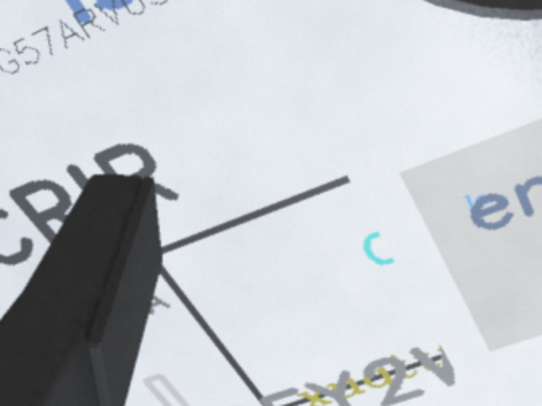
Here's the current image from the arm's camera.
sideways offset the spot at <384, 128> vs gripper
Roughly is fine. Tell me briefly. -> 18 mm to the right to line up with the spot at <384, 128>.
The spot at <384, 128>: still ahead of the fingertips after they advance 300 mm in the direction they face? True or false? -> false
